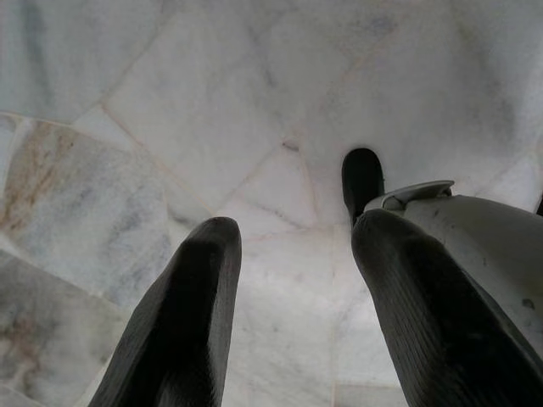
<question>Would you say the spot at pixel (x=383, y=203) lies more than 20cm from where the camera is? Return a boolean.</question>
<answer>True</answer>
<question>I want to know how far the spot at pixel (x=337, y=101) is from the camera. I need it in cm. Digits only.</question>
<answer>63.6</answer>
<question>In the actual world, the spot at pixel (x=271, y=171) is how far from the spot at pixel (x=255, y=217)? I need it in cm. Digits only.</question>
<answer>9.6</answer>
